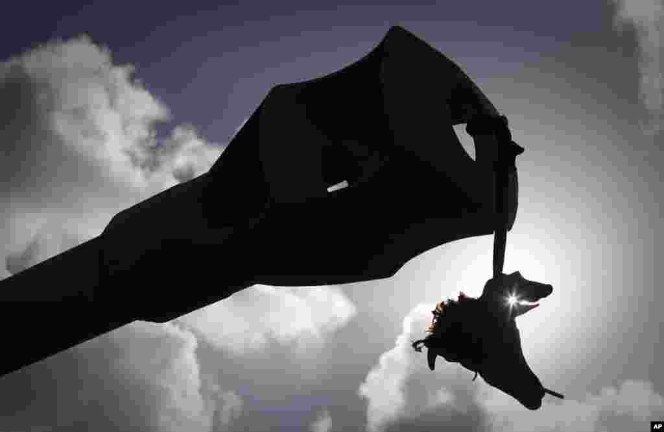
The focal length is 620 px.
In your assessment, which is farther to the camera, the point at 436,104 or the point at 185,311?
the point at 185,311

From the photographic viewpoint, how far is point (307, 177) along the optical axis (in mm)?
2861

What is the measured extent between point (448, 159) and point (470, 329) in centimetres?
82

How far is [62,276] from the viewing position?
355cm

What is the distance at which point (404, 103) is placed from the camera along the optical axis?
2.68 metres

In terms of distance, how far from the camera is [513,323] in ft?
9.74

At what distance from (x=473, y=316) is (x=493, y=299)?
121mm

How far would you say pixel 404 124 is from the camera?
2.61 metres

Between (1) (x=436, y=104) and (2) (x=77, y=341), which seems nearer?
(1) (x=436, y=104)

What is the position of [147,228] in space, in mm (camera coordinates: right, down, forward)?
(-991, 70, 3330)

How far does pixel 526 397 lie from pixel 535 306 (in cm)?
44

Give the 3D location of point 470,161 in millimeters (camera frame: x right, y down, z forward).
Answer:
(607, -239, 2717)

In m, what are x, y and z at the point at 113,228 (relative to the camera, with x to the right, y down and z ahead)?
(-1.23, 0.07, 3.47)

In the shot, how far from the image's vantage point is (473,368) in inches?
114

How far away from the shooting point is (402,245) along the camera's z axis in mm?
2984

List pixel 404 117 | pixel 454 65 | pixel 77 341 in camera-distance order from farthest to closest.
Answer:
pixel 77 341, pixel 454 65, pixel 404 117

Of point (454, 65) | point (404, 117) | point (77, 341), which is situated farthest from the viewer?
point (77, 341)

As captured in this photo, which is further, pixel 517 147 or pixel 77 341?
pixel 77 341

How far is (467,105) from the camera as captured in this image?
309 centimetres

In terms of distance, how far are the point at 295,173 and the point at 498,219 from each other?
938 millimetres

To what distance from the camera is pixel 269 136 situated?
295 centimetres

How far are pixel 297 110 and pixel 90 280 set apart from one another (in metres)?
1.53

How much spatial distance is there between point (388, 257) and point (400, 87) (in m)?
0.83
